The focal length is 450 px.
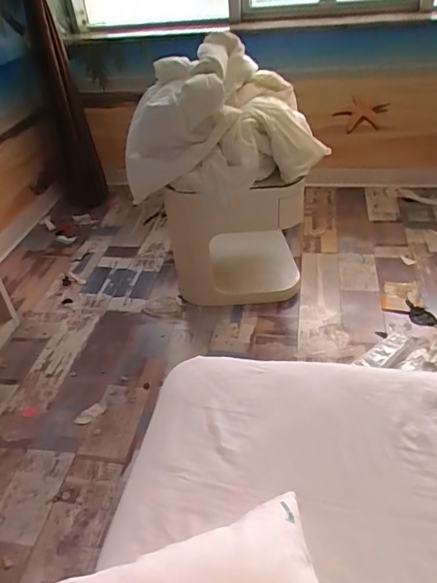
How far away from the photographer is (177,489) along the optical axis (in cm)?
80.0

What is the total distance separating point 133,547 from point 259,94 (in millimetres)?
1370

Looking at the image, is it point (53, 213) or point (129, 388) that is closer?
point (129, 388)

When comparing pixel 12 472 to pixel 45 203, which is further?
pixel 45 203

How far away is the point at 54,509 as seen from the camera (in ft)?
4.340

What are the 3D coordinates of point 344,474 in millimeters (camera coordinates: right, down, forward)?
(223, 323, 798)

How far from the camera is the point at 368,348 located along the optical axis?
1.680 metres

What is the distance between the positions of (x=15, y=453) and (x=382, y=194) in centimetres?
207.8

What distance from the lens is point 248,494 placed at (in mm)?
773

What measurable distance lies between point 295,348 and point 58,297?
1.094 m

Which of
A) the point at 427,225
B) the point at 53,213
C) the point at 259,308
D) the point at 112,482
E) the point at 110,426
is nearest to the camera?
the point at 112,482

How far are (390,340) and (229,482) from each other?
3.629 feet

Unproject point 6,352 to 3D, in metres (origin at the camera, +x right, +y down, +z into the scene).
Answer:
(-0.870, 0.249, 1.855)

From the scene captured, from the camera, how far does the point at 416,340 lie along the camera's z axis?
1670mm

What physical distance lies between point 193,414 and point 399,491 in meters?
0.402

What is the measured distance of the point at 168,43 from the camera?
2.080 meters

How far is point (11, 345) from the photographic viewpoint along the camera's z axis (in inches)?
74.77

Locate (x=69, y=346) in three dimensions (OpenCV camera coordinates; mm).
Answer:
(-604, 225, 1831)

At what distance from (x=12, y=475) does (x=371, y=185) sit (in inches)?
84.50

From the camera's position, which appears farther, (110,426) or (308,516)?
(110,426)

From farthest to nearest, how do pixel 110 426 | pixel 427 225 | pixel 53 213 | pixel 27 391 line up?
pixel 53 213 → pixel 427 225 → pixel 27 391 → pixel 110 426

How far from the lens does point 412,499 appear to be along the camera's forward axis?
0.759 m

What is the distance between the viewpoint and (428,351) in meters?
1.624
